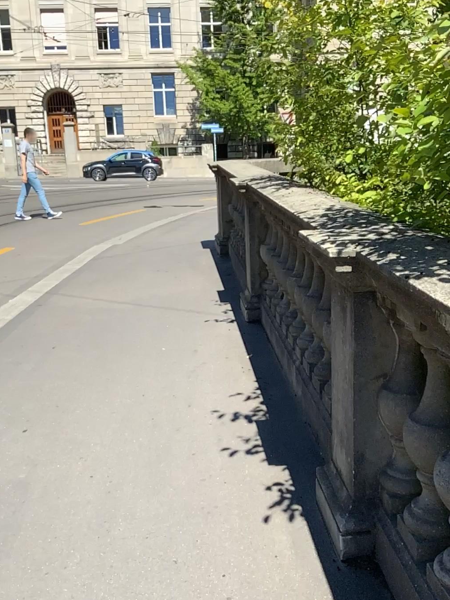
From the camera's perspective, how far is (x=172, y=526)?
2604mm

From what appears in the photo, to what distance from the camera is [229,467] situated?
3.10m

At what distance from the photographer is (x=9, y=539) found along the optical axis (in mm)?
2610

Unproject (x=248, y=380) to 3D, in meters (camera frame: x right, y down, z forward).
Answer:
(0.15, 0.48, 4.24)

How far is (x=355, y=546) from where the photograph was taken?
2267 mm

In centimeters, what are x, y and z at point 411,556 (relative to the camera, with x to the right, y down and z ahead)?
(54, 74, 198)

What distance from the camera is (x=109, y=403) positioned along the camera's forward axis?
3930mm

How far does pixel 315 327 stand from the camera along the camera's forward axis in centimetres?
332

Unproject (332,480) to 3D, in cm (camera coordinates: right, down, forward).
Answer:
(39, 66, 257)

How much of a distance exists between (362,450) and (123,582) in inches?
35.3

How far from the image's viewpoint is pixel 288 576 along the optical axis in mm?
2254

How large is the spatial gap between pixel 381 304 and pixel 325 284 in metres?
0.48

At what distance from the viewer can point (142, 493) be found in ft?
9.45

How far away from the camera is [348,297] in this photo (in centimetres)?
231
